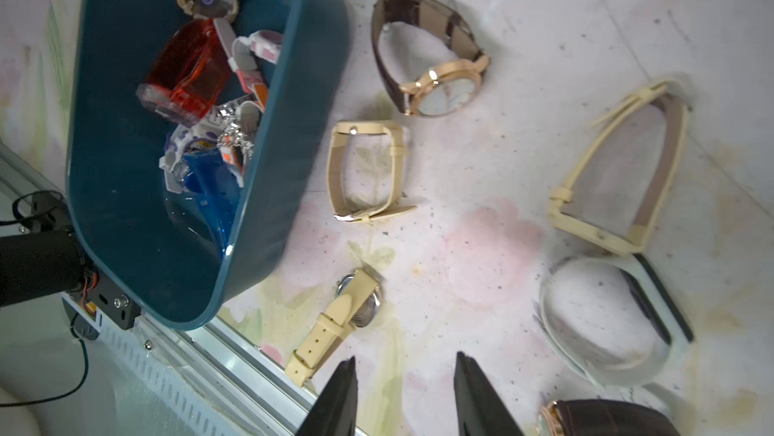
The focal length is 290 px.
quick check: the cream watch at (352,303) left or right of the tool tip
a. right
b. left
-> b. left
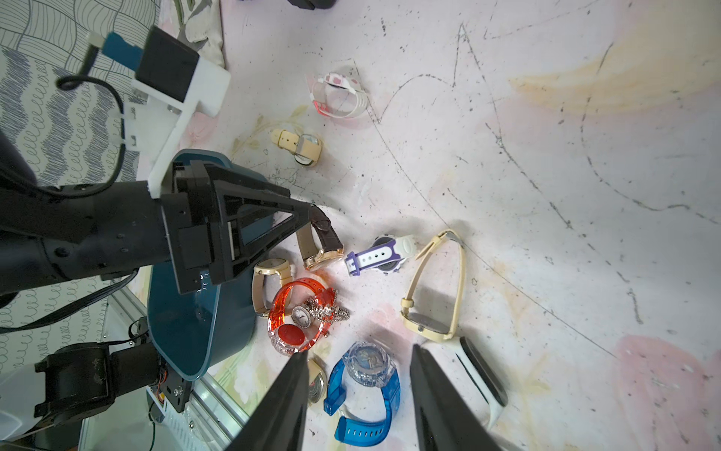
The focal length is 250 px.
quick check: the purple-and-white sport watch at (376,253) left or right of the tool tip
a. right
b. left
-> a. right
